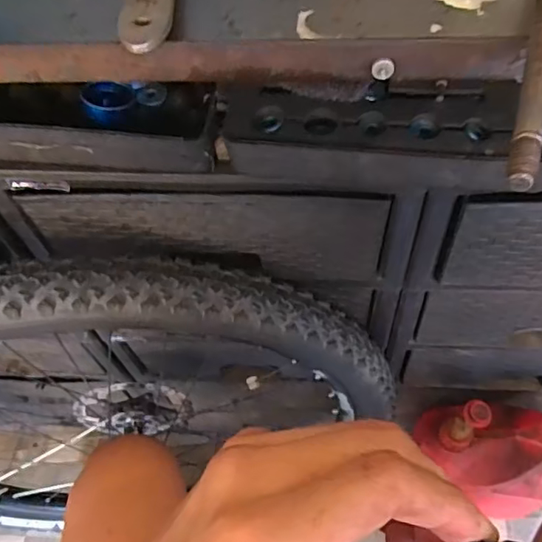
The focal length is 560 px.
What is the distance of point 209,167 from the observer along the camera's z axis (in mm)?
421

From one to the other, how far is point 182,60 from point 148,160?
0.120 metres

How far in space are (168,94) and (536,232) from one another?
0.316 metres

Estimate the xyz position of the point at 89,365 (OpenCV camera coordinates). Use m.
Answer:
(-0.255, 0.133, 0.786)

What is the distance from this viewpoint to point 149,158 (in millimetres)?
413

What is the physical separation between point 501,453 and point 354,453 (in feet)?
2.206

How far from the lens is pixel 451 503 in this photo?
173mm

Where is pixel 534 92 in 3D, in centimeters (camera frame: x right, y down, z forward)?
(11.9, -8.0, 25.0)

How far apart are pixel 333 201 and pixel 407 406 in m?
0.527

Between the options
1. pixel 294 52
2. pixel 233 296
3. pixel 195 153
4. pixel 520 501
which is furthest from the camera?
pixel 520 501

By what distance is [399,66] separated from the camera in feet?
1.001

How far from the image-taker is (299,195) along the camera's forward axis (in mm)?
439

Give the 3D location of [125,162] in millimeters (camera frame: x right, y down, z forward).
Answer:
(-109, -81, 423)

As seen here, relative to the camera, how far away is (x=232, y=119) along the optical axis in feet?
1.325

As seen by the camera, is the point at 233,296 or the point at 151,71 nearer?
the point at 151,71

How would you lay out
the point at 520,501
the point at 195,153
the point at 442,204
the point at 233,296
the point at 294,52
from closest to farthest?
the point at 294,52, the point at 195,153, the point at 442,204, the point at 233,296, the point at 520,501

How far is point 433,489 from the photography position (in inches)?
6.70

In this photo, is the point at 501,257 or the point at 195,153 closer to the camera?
the point at 195,153

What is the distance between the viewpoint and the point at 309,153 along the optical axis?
39.2cm

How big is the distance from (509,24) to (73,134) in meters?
0.298

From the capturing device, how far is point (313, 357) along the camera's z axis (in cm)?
55.3

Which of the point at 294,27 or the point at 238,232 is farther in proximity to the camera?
the point at 238,232

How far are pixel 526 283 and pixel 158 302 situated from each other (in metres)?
0.343
